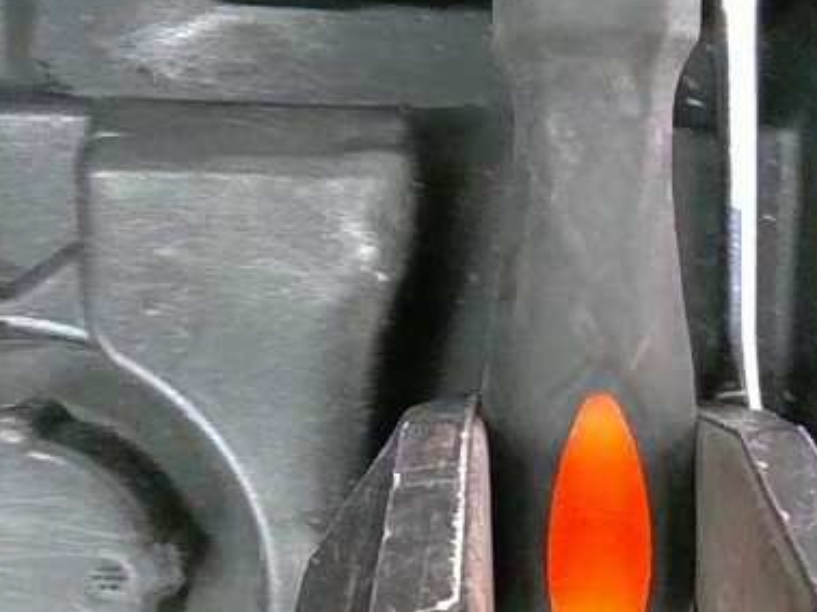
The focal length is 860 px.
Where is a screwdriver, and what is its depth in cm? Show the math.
Pixel: (588, 394)
Opposite edges: (501, 295), (682, 297)
Apparent size = √((682 - 501)² + (297 - 295)²) = 181 px
True size ≈ 1.8 cm
Depth = focal length · true size / apparent size = 860 · 1.8 / 181 = 8.6 cm
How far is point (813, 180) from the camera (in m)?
0.102
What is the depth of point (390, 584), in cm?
6.2
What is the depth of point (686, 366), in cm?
8.9
